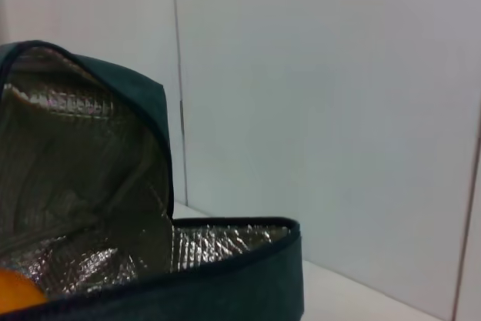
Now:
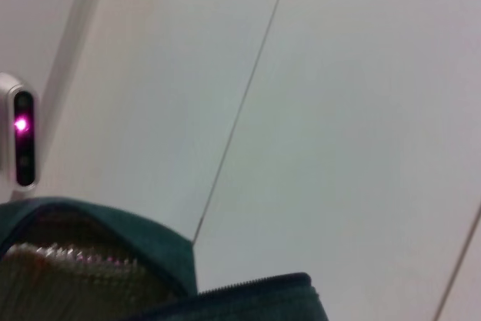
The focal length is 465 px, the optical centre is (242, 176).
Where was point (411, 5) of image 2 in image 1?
out of view
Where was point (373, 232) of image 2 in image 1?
[376, 19]
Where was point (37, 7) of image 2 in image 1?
out of view
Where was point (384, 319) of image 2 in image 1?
[421, 123]
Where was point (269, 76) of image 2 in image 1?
out of view
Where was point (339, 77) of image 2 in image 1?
out of view
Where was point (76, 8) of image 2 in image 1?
out of view
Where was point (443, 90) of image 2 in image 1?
out of view
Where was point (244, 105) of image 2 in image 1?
out of view
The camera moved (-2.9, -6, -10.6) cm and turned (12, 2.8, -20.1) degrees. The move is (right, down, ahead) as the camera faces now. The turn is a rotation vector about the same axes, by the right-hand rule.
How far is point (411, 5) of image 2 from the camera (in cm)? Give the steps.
In image 1: out of view, so can't triangulate
Depth ≈ 46.7 cm
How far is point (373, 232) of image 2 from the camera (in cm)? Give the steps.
In image 1: (376, 19)
Lens distortion: small
Corrected for the turn = (376, 19) rotated by (-12, -2.8, 20.1) degrees = (375, 169)
Parallax in y = 169 - 232 = -63 px
Pixels from centre = 169 - 176 = -7 px
Depth = (focal length * move down - pixels from centre * move ahead) / parallax = (465 * (-6) - (-7) * (-10.6)) / (-63) = (-2790 - 74.2) / (-63) = -2864.2 / (-63) = 45.5 cm
